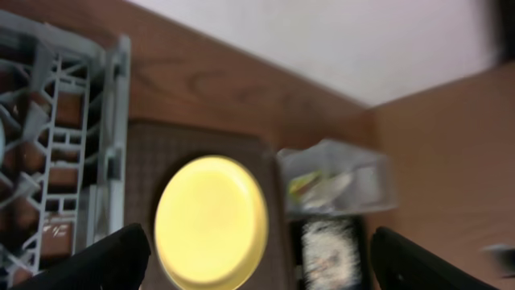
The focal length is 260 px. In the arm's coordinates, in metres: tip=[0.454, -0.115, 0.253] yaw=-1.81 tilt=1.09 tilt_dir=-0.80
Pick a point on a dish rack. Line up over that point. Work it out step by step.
Dish rack: at (65, 76)
Going straight down, the gripper lands at: (76, 244)
Gap right in the image ≈ -0.053 m
Gap up in the image ≈ 0.167 m
Image right, in the arm's axes = (cos(yaw), sin(yaw)) = (cos(-1.81), sin(-1.81)) = (-0.237, -0.972)
Image up, in the arm's axes = (-sin(yaw), cos(yaw)) = (0.972, -0.237)
Move = gap right × image right + gap up × image up = -0.053 × (-0.237, -0.972) + 0.167 × (0.972, -0.237) = (0.175, 0.012) m
Goal = tip + move = (0.454, -0.115) + (0.175, 0.012) = (0.629, -0.103) m
Distance to move = √(0.175² + 0.012²) = 0.175 m
Lined up to begin with (within 0.02 m)? 0.175 ≥ 0.02, so no
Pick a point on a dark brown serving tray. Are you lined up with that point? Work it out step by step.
Dark brown serving tray: at (165, 145)
Going straight down, the gripper lands at: (76, 244)
Gap right in the image ≈ 0.076 m
Gap up in the image ≈ 0.131 m
Image right, in the arm's axes = (cos(yaw), sin(yaw)) = (cos(-1.81), sin(-1.81)) = (-0.237, -0.972)
Image up, in the arm's axes = (-sin(yaw), cos(yaw)) = (0.972, -0.237)
Move = gap right × image right + gap up × image up = 0.076 × (-0.237, -0.972) + 0.131 × (0.972, -0.237) = (0.109, -0.105) m
Goal = tip + move = (0.454, -0.115) + (0.109, -0.105) = (0.563, -0.220) m
Distance to move = √(0.109² + (-0.105)²) = 0.151 m
Lined up (within 0.02 m)? 0.151 ≥ 0.02, so no
